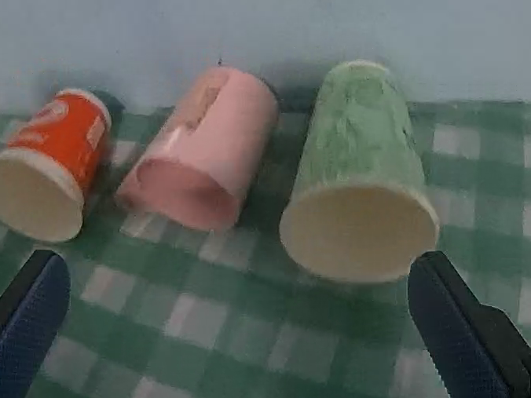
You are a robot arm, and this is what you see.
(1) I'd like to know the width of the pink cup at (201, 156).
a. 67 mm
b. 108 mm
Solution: a
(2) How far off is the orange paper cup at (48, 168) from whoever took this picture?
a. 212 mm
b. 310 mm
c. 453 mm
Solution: b
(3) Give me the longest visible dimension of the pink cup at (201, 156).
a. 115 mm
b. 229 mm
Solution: a
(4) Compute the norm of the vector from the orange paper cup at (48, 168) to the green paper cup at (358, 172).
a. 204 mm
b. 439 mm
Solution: a
